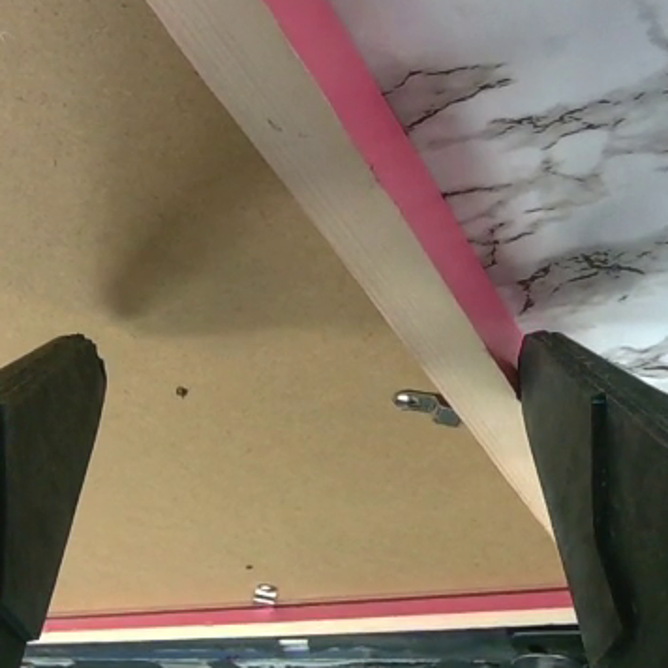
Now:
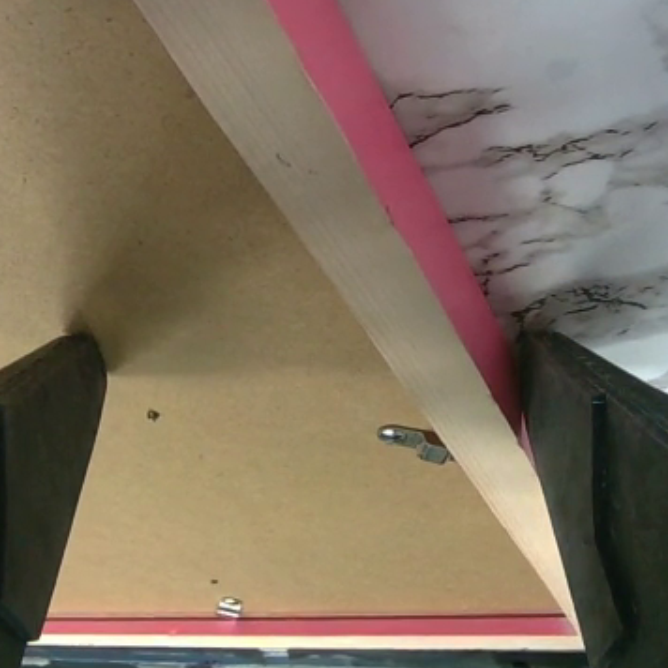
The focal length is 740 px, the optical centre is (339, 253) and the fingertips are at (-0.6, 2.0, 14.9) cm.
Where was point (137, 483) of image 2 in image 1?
[170, 464]
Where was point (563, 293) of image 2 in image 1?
[566, 261]
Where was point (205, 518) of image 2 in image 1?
[230, 498]
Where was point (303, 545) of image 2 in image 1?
[332, 523]
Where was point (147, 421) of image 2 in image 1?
[176, 398]
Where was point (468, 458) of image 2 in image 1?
[480, 422]
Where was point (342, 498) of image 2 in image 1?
[361, 473]
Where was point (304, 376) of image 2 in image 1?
[321, 343]
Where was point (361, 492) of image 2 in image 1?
[382, 463]
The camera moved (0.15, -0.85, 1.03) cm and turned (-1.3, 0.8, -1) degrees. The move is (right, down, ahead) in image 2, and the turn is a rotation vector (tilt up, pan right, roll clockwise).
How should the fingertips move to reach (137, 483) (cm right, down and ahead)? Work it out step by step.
In image 1: (170, 464)
Lens distortion: small
With the camera's turn undone = (170, 464) rotated by (1.3, -0.8, 1) degrees = (157, 444)
Shift in y = 444 - 483 = -39 px
Pixels from centre = 444 - 253 = 191 px
Depth = (focal length · move down - pixels from centre · move ahead) / shift = (740 · (-0.85) - 191 · 1.03) / (-39) = (-629 - 196.73) / (-39) = -825.73 / (-39) = 21.2 cm
Right of the camera = (x - centre x) · depth / focal length = (137 - 339) · 21.2 / 740 = -5.8 cm
Down from the camera = (y - centre y) · depth / focal length = (483 - 253) · 21.2 / 740 = 6.6 cm
From the fingertips = (right, down, depth) - fingertips = (-5.8, 6.6, 21.2) - (-0.6, 2.0, 14.9) = (-5.2, 4.6, 6.3) cm
Would closing now pinch that exact spot? no
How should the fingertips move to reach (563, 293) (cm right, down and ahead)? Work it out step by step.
In image 1: (566, 261)
Lens distortion: small
With the camera's turn undone = (566, 261) rotated by (1.3, -0.8, 1) degrees = (555, 248)
Shift in y = 248 - 293 = -45 px
Pixels from centre = 248 - 253 = -5 px
Depth = (focal length · move down - pixels from centre · move ahead) / shift = (740 · (-0.85) - (-5) · 1.03) / (-45) = (-629 - (-5.15)) / (-45) = -623.85 / (-45) = 13.9 cm
Right of the camera = (x - centre x) · depth / focal length = (563 - 339) · 13.9 / 740 = 4.2 cm
Down from the camera = (y - centre y) · depth / focal length = (293 - 253) · 13.9 / 740 = 0.8 cm
From the fingertips = (right, down, depth) - fingertips = (4.2, 0.8, 13.9) - (-0.6, 2.0, 14.9) = (4.8, -1.2, -1.0) cm
Would closing now pinch that exact spot? maybe
